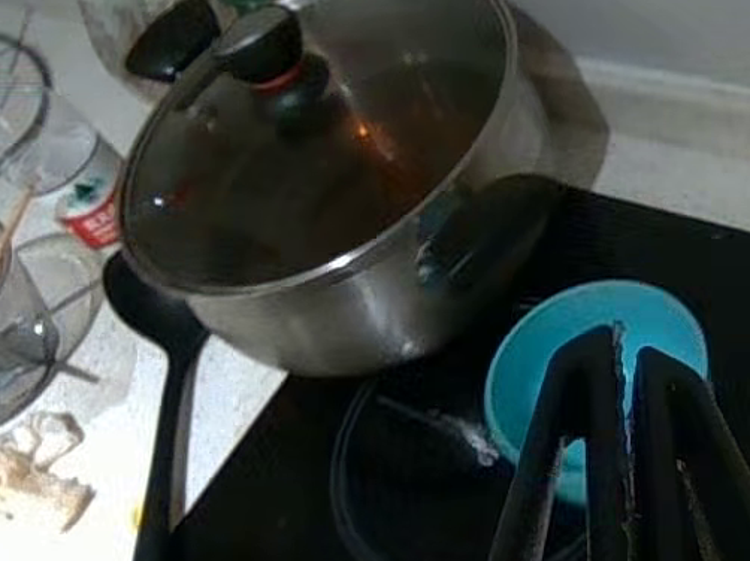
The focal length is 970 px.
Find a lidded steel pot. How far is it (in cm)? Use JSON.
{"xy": [326, 170], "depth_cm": 57.4}
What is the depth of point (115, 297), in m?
0.66
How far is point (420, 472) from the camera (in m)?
0.54
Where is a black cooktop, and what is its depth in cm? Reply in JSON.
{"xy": [460, 558], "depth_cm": 50.9}
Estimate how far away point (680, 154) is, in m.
0.58
